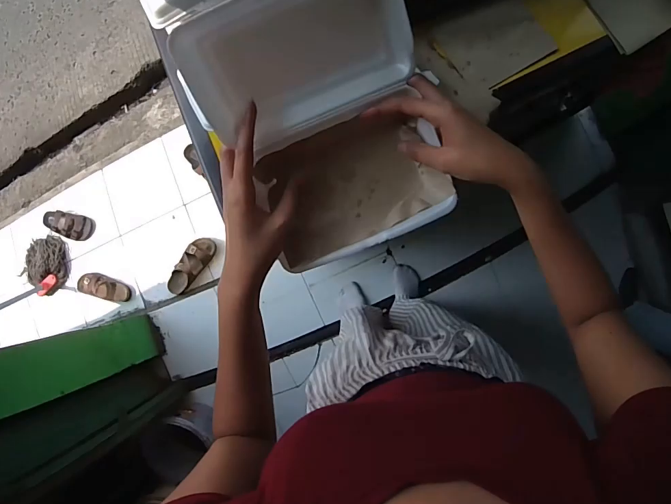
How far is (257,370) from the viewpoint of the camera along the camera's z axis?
40.7 centimetres

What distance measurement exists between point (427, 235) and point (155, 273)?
101.0 centimetres

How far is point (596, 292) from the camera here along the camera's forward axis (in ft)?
1.23

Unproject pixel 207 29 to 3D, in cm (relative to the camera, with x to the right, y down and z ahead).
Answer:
(-9.8, -17.2, 28.3)

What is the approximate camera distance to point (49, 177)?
5.146ft

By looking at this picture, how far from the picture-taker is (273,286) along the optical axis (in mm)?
1455

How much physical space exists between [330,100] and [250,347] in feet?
0.80

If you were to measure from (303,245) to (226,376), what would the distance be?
0.15m

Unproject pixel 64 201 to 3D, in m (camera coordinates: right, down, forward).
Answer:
(-1.160, -0.180, 1.531)

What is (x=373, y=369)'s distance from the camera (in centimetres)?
50.1

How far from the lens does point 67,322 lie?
1521 mm

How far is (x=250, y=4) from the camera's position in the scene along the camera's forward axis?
0.28 meters

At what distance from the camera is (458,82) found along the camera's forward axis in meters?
0.55

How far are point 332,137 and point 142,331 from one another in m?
1.24

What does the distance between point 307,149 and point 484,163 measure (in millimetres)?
165

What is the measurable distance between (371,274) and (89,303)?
1126 mm

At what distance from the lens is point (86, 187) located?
5.041 ft

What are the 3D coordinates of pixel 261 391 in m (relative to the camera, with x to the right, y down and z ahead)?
(-0.072, 0.147, 0.416)
